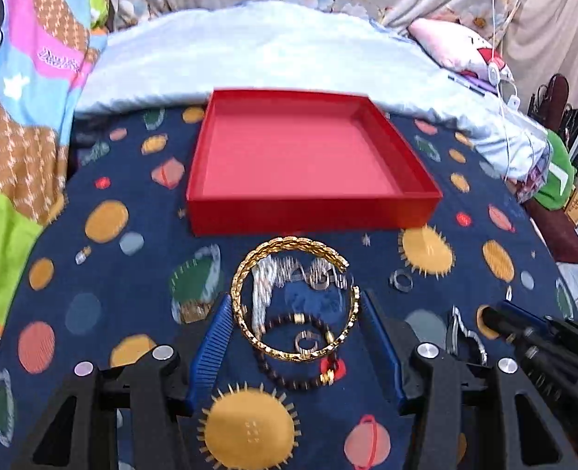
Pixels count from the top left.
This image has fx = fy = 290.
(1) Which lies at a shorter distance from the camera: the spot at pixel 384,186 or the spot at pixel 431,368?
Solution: It's the spot at pixel 431,368.
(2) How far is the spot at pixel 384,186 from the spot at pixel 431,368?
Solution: 30 centimeters or so.
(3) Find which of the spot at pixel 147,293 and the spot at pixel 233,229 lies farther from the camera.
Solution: The spot at pixel 233,229, it's more distant.
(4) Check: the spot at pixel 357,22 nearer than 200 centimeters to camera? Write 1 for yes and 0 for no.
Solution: 1
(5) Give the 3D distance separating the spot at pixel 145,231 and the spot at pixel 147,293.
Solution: Roughly 7 centimeters in a straight line.
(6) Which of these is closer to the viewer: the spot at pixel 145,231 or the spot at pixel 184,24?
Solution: I'd say the spot at pixel 145,231.
